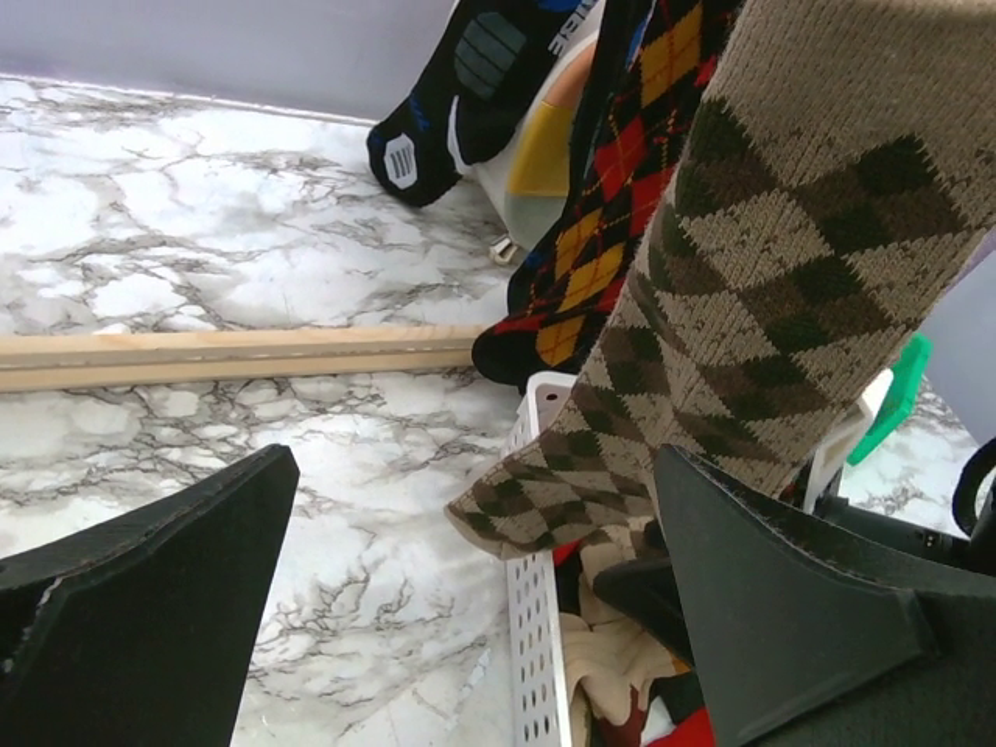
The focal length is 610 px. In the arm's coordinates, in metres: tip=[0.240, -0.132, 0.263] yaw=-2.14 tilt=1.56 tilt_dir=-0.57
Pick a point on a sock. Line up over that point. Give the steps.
Sock: at (828, 203)
Where the gripper would land: (335, 690)
Error right in the picture ≈ 0.049 m
Error up in the picture ≈ 0.024 m
Picture right, in the arm's axes = (cos(yaw), sin(yaw)) = (cos(-2.14), sin(-2.14)) = (-0.539, -0.842)
Picture up, in the arm's axes = (-sin(yaw), cos(yaw)) = (0.842, -0.539)
Move = error right × picture right + error up × picture up = 0.049 × (-0.539, -0.842) + 0.024 × (0.842, -0.539) = (-0.006, -0.054) m
New position = tip + move = (0.240, -0.132) + (-0.006, -0.054) = (0.234, -0.186) m
Length of the move = √((-0.006)² + (-0.054)²) = 0.054 m
Lined up before the move (within 0.02 m)? 0.054 ≥ 0.02, so no
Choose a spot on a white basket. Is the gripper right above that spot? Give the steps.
White basket: at (540, 704)
Where the gripper would land: (335, 690)
Error right in the picture ≈ 0.098 m
Error up in the picture ≈ -0.011 m
Picture right, in the arm's axes = (cos(yaw), sin(yaw)) = (cos(-2.14), sin(-2.14)) = (-0.539, -0.842)
Picture up, in the arm's axes = (-sin(yaw), cos(yaw)) = (0.842, -0.539)
Move = error right × picture right + error up × picture up = 0.098 × (-0.539, -0.842) + (-0.011) × (0.842, -0.539) = (-0.062, -0.077) m
New position = tip + move = (0.240, -0.132) + (-0.062, -0.077) = (0.178, -0.209) m
Length of the move = √((-0.062)² + (-0.077)²) = 0.099 m
Lined up (within 0.02 m)? 0.099 ≥ 0.02, so no
